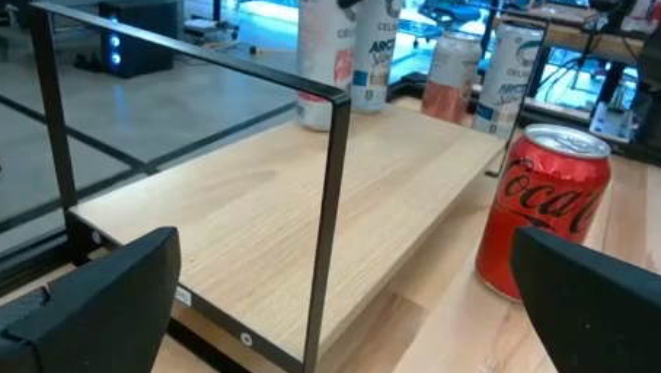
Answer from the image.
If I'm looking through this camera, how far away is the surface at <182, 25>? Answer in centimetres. 326.0cm
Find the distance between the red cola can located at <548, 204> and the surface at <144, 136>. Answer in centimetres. 230.7cm
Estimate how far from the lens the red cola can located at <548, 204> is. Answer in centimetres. 32.7cm
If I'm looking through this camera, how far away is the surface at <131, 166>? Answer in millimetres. 2059mm
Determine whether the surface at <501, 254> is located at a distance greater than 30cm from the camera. yes
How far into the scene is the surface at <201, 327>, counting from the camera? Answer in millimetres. 288mm
